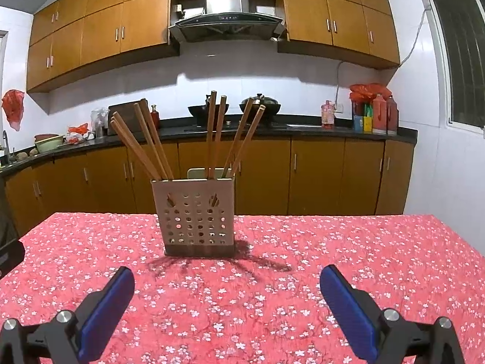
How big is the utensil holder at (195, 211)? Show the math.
Physical size: about 12.5 cm
Opposite edges: (158, 217), (233, 217)
Size in the image = 233 - 158 = 75 px
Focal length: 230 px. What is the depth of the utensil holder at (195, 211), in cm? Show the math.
Depth = focal length * physical size / size in the image = 230 * 12.5 / 75 = 38.3 cm
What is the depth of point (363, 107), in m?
1.676
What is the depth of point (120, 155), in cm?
144.0
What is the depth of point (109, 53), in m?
1.313
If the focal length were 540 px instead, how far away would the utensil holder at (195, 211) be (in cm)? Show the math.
Depth = focal length * physical size / size in the image = 540 * 12.5 / 75 = 90.0 cm
